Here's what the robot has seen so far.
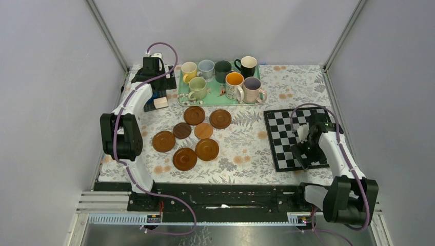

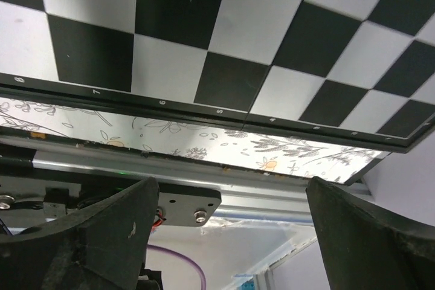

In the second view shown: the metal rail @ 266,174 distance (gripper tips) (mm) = 128
